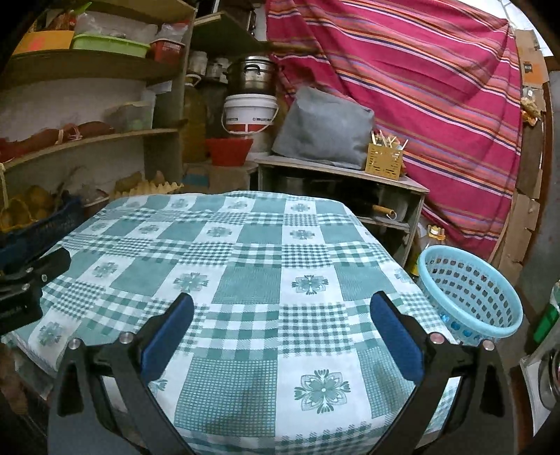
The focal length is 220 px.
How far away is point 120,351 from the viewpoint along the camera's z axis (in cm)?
5.3

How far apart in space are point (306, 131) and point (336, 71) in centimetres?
49.9

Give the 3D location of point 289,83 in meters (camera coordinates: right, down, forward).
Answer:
(0.053, -0.889, 1.093)

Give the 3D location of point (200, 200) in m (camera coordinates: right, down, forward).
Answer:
(-0.213, -0.079, 0.543)

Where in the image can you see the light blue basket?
(469, 291)

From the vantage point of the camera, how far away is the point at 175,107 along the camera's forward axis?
76.3 cm

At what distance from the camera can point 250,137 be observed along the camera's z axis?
1.04 metres

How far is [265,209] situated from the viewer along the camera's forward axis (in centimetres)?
53.1

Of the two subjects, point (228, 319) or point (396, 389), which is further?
point (228, 319)

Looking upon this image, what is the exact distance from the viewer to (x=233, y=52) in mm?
1029

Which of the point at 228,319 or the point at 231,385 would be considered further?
the point at 228,319

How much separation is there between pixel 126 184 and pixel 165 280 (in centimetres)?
75.8

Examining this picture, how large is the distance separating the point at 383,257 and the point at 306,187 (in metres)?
0.74

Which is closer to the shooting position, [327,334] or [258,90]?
[327,334]

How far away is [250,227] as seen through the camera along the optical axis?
1.422 feet

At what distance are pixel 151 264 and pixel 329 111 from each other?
0.90 metres

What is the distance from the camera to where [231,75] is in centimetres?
92.5

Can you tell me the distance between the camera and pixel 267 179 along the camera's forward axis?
99.6 centimetres

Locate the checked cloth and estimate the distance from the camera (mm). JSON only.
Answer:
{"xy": [245, 266], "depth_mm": 308}
